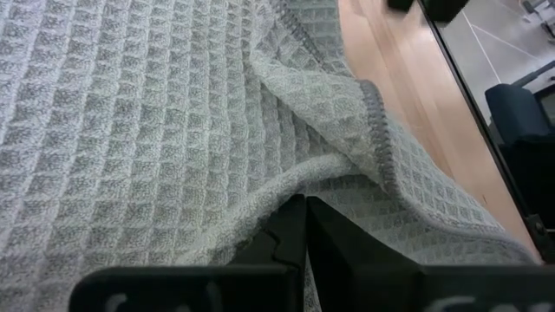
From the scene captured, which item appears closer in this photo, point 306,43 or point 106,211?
point 106,211

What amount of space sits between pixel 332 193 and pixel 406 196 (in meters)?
0.03

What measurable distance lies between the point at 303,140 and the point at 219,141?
0.04 meters

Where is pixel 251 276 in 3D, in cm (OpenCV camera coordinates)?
(-0.4, 1.5, 3.5)

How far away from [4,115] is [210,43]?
0.08m

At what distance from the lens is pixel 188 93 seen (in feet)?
0.37

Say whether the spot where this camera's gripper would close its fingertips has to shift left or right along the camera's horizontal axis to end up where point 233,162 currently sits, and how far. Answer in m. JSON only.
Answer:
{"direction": "left", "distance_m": 0.028}

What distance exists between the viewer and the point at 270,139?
4.87 inches

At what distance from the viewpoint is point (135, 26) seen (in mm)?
113

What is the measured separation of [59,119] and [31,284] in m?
0.05

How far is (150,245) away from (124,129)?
1.62 inches

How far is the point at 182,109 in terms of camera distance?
4.32 inches

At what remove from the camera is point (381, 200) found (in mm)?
129

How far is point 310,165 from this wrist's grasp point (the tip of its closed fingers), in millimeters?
17

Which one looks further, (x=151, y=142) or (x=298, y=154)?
(x=298, y=154)

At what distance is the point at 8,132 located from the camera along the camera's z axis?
8.4 centimetres

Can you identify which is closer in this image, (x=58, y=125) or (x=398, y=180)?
(x=58, y=125)

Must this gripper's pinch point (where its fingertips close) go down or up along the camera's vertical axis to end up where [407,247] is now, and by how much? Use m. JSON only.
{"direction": "down", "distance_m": 0.020}

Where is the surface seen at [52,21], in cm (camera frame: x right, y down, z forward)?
(-8.2, -5.0, 10.0)

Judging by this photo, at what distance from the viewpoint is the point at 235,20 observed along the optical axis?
13.8 centimetres

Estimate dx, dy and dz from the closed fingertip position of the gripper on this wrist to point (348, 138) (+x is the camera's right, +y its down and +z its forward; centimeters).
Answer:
(1.7, -2.7, 0.3)

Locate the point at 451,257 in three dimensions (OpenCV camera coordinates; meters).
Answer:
(0.080, 0.046, 0.129)

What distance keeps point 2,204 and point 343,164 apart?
11.2 cm

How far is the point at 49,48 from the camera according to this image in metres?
0.10

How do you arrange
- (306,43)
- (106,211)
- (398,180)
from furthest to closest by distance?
(306,43) > (398,180) > (106,211)

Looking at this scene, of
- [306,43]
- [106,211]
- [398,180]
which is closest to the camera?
[106,211]

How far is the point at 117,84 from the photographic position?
0.335 feet
